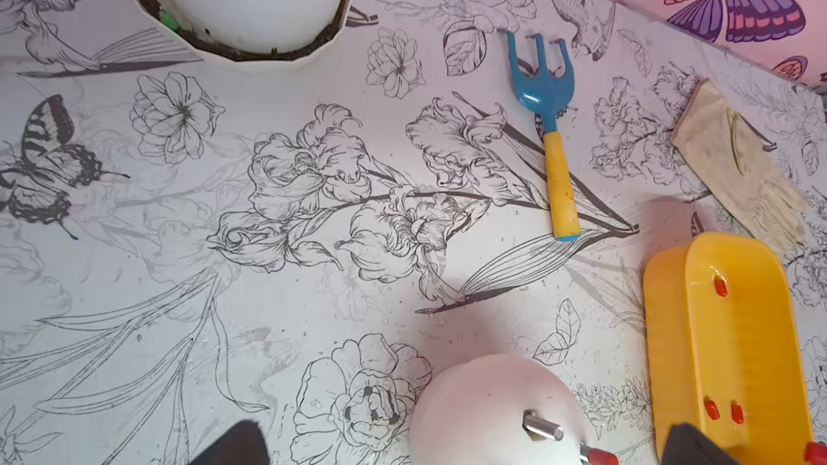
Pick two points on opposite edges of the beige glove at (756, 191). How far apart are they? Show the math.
True size ≈ 24.6 cm
Edges: (686, 107), (800, 243)
Apparent size = √((800 - 686)² + (243 - 107)²) = 177 px
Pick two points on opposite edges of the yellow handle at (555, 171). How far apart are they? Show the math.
True size ≈ 10.2 cm
Edges: (548, 133), (568, 239)
Apparent size = √((568 - 548)² + (239 - 133)²) = 108 px
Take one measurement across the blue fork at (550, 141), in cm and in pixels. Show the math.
True size ≈ 20.1 cm
Edges: (537, 34), (563, 240)
Apparent size = √((563 - 537)² + (240 - 34)²) = 208 px
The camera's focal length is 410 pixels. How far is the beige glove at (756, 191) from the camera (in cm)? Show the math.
Distance = focal length · true size / apparent size = 410 · 24.6 / 177 = 57.0 cm
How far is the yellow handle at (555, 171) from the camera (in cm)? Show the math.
Distance = focal length · true size / apparent size = 410 · 10.2 / 108 = 38.7 cm
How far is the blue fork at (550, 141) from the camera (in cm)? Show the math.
Distance = focal length · true size / apparent size = 410 · 20.1 / 208 = 39.6 cm
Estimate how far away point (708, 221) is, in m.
0.52
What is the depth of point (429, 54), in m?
0.39
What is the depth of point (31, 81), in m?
0.26
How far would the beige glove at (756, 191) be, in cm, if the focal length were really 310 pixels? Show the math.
Distance = focal length · true size / apparent size = 310 · 24.6 / 177 = 43.1 cm
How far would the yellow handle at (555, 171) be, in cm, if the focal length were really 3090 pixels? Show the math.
Distance = focal length · true size / apparent size = 3090 · 10.2 / 108 = 291.8 cm
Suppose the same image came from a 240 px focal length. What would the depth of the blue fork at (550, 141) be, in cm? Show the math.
Distance = focal length · true size / apparent size = 240 · 20.1 / 208 = 23.2 cm
